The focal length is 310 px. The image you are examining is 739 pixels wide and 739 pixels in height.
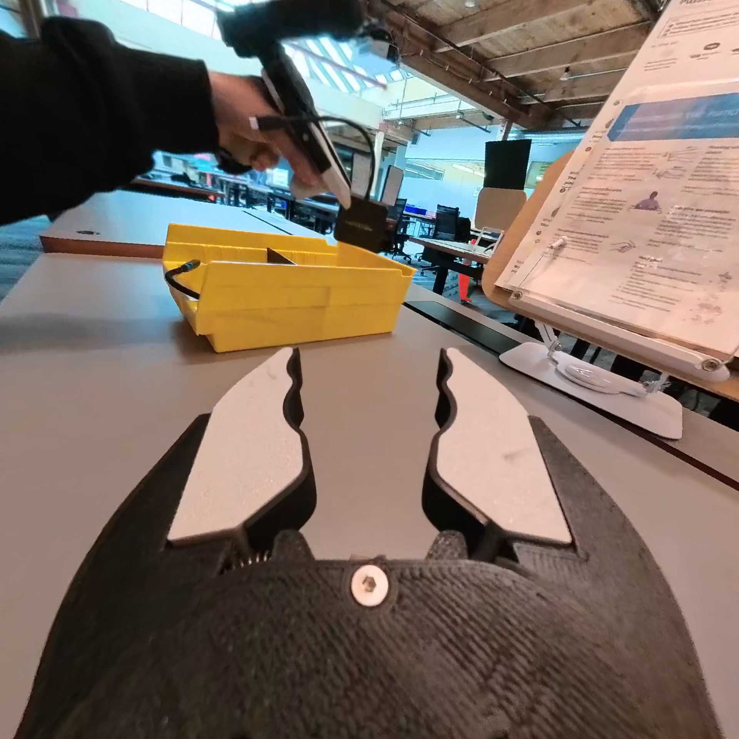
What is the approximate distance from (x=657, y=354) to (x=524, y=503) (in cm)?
34.5

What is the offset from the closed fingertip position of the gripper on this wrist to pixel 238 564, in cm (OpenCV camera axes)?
(-2.7, 4.7, -8.2)

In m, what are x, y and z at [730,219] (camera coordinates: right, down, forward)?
(0.357, -0.148, 0.307)

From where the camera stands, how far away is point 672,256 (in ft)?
1.07

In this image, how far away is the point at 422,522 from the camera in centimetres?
20.5

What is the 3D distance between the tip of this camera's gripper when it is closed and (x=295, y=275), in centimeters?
23.3

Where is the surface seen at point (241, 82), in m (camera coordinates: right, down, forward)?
(-0.118, -0.266, 0.287)

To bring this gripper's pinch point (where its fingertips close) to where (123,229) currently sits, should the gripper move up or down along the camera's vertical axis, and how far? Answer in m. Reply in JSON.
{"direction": "up", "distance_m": 0.312}

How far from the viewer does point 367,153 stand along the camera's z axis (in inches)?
79.55

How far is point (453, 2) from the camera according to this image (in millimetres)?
4193

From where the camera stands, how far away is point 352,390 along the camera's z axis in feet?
1.09

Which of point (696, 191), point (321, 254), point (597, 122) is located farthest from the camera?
point (321, 254)

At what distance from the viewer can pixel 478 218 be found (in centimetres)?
198.5

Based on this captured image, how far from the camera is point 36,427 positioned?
21.5cm

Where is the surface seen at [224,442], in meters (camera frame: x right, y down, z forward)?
(-0.038, 0.019, 0.080)

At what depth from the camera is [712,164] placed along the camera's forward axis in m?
0.33

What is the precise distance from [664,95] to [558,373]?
13.88 inches

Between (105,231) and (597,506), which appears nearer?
(597,506)

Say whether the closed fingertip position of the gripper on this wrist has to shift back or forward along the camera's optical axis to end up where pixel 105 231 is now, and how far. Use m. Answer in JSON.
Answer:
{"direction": "forward", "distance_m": 0.508}

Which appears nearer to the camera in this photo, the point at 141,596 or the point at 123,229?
the point at 141,596

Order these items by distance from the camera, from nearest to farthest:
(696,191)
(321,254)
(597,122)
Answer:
(696,191) → (597,122) → (321,254)

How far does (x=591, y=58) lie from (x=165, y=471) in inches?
274.56

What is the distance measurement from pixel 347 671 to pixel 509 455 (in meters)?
0.06

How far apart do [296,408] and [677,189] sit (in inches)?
18.77

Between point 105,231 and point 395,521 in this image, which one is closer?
point 395,521

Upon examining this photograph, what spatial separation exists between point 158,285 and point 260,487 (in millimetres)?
551

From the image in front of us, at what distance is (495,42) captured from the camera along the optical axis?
4.90 meters
